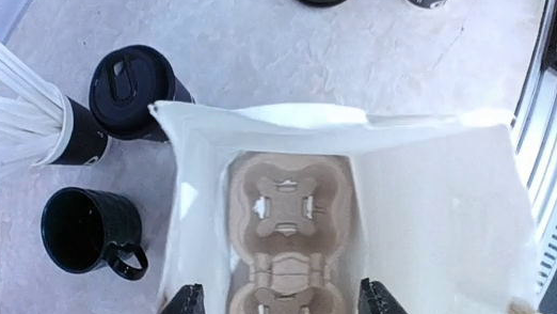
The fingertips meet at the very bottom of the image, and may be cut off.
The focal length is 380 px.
1. What direction, left or right, puts the gripper in line with the dark mug located at x=91, y=228? Tell me briefly.
Confirmed: left.
2. Could you work out how far sideways the hand has to go to line up with the handle located at x=127, y=272? Tell me briefly.
Just about 145 mm to the left.
3. After going 190 mm forward, am I still short of the cup located at x=133, y=76? Reply YES or NO.
YES
4. Sideways move to line up with the cup located at x=133, y=76, please. Tell me briefly.
Maybe 126 mm to the left.
5. What is the remaining forward travel for the fingers to reach the dark mug located at x=91, y=228? Tell me briefly.
236 mm ahead.
6. Teleop check — nudging the hand 93 mm forward, would it still be short of the handle located at x=127, y=272? Reply YES or NO.
YES
